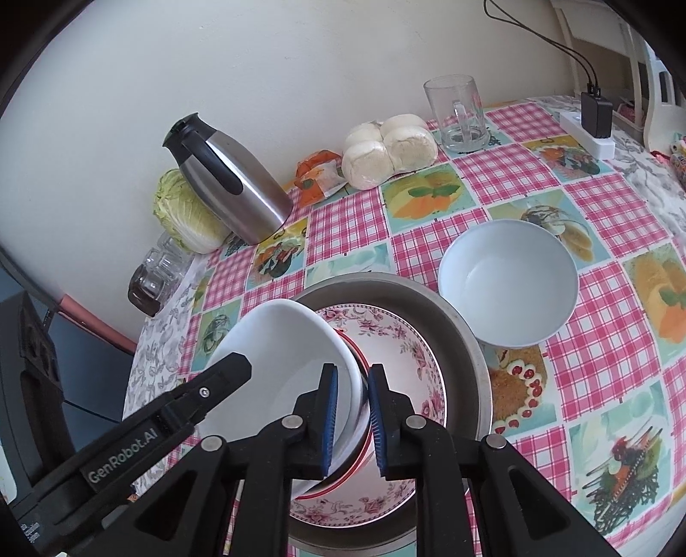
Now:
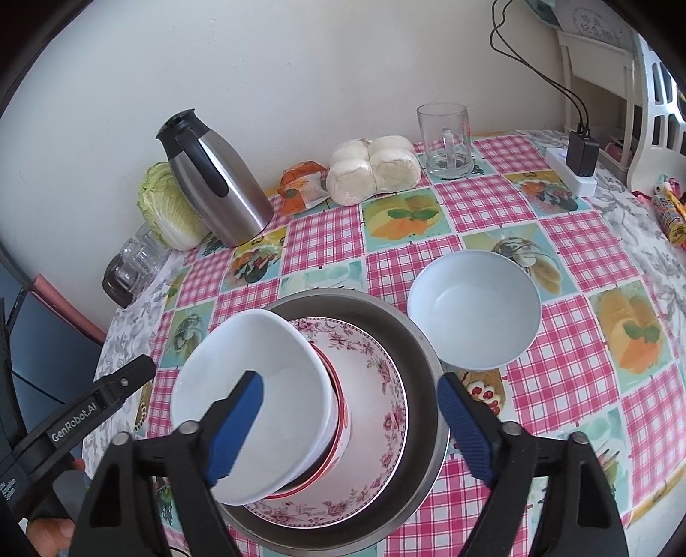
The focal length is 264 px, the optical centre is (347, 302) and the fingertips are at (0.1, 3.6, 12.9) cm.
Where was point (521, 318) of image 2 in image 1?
[557, 288]
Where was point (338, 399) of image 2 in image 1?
[369, 388]
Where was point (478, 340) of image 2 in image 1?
[514, 315]
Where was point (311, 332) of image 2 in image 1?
[340, 320]
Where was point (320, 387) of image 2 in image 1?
[348, 376]
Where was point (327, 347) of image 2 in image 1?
[358, 335]
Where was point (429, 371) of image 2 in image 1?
[467, 352]
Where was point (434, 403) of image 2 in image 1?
[474, 387]
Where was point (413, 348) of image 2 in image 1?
[448, 328]
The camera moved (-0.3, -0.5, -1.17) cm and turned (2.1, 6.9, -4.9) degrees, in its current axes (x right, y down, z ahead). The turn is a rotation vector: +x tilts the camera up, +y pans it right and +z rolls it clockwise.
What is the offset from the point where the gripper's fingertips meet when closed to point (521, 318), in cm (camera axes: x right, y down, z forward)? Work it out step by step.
In image 1: (557, 288)
Lens distortion: too large to triangulate
Depth by eye ≈ 18.8 cm
Right of the camera ≈ 14.7 cm
Down from the camera ≈ 1.3 cm
Offset = (right, down, depth) − fingertips = (14.7, 1.3, 18.8) − (0.1, 3.6, 12.9) = (14.6, -2.3, 5.9) cm
Would closing now pinch that exact spot? no
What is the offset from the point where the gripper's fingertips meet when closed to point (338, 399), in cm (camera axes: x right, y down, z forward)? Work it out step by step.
In image 1: (369, 388)
Lens distortion: small
Corrected for the turn = (369, 388) rotated by (-2.1, -6.9, 4.9) degrees = (329, 399)
Disparity in x = 329 − 338 = -9 px, too small to triangulate
Depth by eye ≈ 14.0 cm
Right of the camera ≈ -0.5 cm
Down from the camera ≈ 5.4 cm
Offset = (right, down, depth) − fingertips = (-0.5, 5.4, 14.0) − (0.1, 3.6, 12.9) = (-0.6, 1.8, 1.1) cm
Would closing now pinch that exact spot? no
